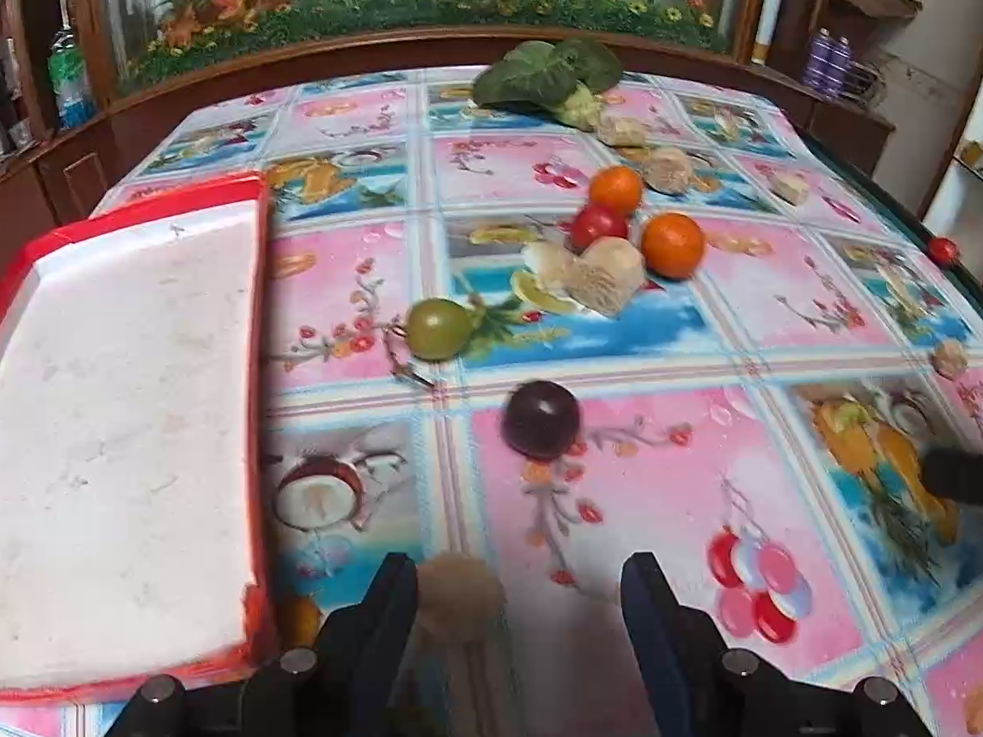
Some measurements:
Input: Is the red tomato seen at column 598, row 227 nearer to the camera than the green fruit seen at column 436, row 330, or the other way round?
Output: the green fruit
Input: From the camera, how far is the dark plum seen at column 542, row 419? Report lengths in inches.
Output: about 6.4 in
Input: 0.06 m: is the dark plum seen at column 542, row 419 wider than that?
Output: no
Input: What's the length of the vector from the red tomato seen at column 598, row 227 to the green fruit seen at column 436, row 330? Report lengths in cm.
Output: about 10.5 cm
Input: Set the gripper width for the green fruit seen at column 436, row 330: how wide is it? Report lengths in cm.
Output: about 2.7 cm
